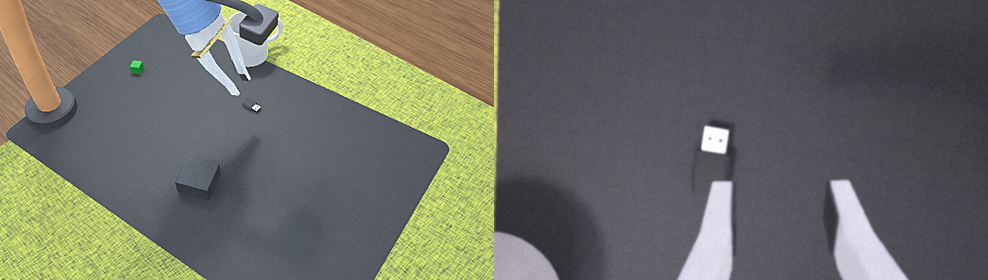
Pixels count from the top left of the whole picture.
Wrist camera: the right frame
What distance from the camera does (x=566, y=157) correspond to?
0.228m

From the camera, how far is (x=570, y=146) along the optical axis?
0.227m

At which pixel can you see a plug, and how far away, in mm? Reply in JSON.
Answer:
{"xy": [711, 160], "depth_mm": 212}

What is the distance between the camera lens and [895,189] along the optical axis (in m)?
0.214

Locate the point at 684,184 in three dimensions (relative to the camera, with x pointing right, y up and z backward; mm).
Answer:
(-29, -23, -224)

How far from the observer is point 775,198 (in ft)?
0.723

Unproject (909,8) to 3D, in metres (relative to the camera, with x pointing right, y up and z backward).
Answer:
(0.080, 0.062, -0.200)

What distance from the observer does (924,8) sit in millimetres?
200

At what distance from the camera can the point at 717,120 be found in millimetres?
217

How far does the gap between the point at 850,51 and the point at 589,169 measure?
0.475ft

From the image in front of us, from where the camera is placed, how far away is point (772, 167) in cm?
21.8

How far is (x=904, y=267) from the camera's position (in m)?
0.219

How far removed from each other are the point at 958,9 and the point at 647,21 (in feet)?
0.492
